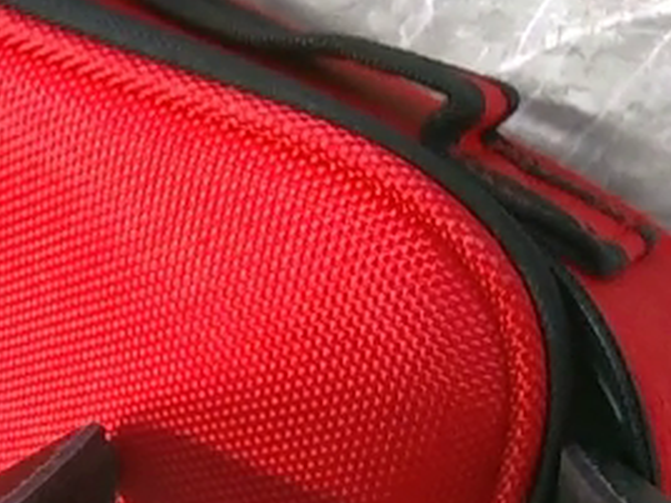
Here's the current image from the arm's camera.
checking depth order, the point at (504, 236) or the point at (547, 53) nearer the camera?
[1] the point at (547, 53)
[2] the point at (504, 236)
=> [2]
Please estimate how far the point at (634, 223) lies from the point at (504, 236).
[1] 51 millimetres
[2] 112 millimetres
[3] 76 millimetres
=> [3]
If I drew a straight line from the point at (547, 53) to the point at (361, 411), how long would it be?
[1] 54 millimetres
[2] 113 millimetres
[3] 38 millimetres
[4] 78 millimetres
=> [2]
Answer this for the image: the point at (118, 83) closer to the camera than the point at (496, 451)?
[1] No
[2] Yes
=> [1]
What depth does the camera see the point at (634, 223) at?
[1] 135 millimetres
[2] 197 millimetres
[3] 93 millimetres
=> [2]
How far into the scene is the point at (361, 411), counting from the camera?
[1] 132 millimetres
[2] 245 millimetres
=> [1]
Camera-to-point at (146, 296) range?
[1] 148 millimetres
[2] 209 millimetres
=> [1]
